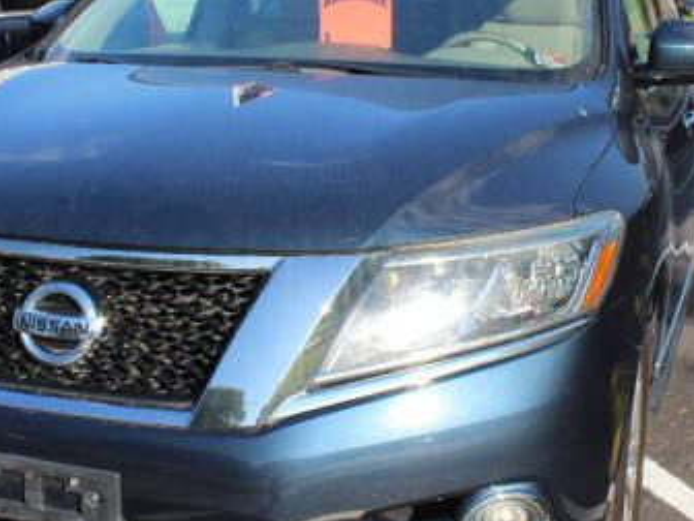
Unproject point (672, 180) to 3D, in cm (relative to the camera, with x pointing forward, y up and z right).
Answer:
(370, 23, 94)

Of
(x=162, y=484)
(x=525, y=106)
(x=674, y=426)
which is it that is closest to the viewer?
(x=162, y=484)

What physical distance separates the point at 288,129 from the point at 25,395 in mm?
855

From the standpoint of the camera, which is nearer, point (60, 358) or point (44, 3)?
point (60, 358)

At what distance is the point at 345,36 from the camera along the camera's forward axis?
374 centimetres

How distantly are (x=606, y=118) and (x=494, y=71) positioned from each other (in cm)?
45

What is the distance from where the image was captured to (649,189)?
3.05m

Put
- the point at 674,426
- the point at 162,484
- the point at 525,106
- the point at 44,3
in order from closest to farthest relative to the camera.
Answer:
the point at 162,484 < the point at 525,106 < the point at 674,426 < the point at 44,3

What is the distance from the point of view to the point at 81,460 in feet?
7.84

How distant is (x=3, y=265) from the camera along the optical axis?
2517 mm

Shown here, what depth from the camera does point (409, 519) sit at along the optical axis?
2.41 metres

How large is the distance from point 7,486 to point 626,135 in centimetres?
170

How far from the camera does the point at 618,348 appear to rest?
8.62 ft

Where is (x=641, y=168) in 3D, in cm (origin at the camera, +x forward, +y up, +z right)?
(309, 22, 71)

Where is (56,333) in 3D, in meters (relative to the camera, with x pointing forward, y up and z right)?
(2.44, -0.14, -0.55)

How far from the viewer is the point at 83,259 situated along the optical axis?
245cm

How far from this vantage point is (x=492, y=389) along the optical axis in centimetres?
240

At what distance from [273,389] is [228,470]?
162 millimetres

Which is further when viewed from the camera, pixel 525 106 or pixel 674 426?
pixel 674 426

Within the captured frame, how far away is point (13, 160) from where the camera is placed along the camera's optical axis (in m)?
2.76

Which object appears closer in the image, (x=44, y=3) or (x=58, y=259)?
(x=58, y=259)

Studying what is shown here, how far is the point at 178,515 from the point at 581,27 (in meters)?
2.01

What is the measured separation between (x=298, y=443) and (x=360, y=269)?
0.34 m
